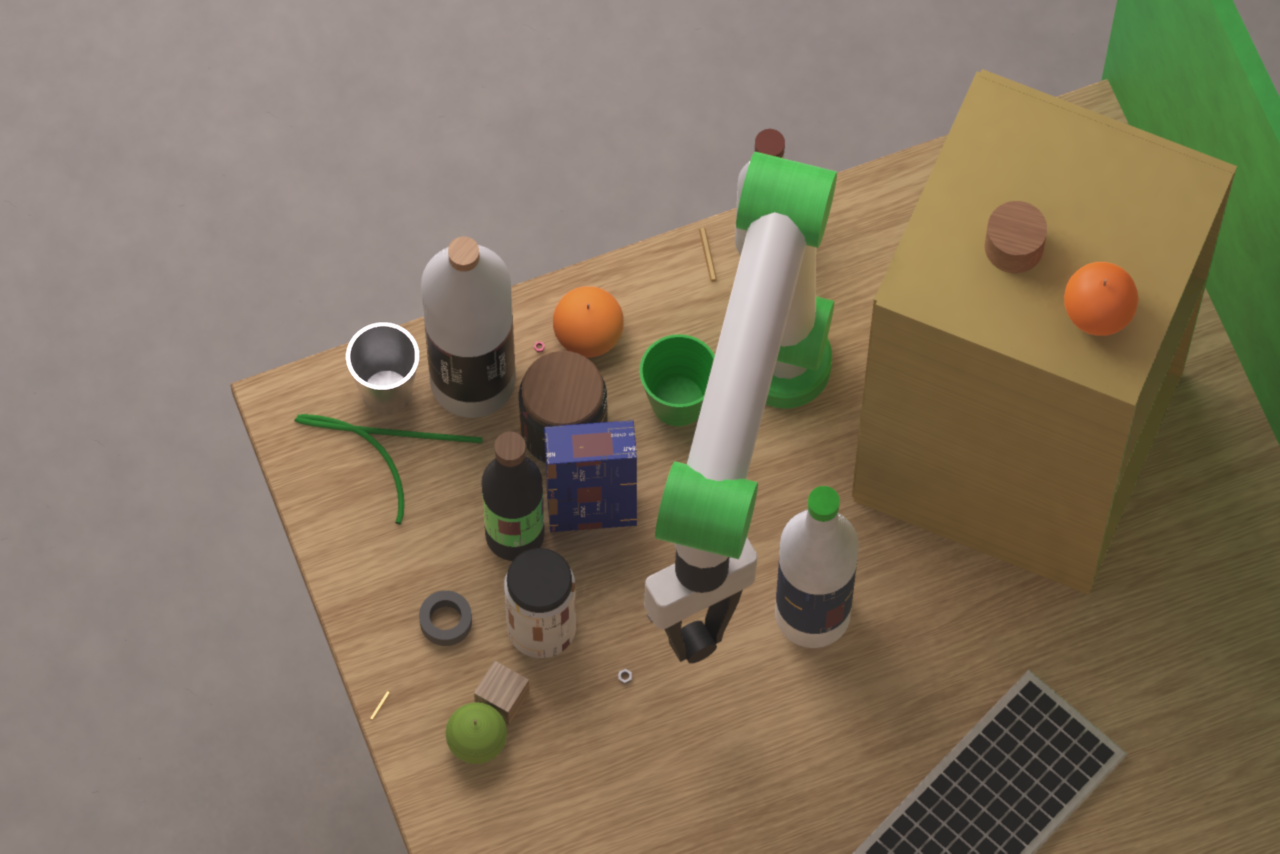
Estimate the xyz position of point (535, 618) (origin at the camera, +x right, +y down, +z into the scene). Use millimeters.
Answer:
(-102, 187, 4843)

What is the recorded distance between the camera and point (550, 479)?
487.5 cm

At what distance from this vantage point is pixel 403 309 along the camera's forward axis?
594.8cm

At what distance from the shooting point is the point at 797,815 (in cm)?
489.1

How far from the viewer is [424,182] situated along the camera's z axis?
6013mm

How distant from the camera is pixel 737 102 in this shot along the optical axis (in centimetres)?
605.6

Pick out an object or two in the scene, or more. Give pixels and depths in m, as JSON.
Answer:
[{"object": "cylinder", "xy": [697, 641], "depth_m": 4.791}]

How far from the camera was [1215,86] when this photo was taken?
482.4 cm

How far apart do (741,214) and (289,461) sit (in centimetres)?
69.1

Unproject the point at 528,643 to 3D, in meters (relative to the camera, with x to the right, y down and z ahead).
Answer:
(-0.110, 0.214, 4.914)

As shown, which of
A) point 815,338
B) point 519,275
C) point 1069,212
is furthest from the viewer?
point 519,275

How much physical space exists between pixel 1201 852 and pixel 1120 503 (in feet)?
1.22

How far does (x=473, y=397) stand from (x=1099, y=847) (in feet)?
2.53

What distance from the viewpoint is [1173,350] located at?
4815 mm

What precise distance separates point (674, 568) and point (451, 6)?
5.328 ft

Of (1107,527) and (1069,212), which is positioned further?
(1107,527)

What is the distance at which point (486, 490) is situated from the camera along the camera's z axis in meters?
4.87
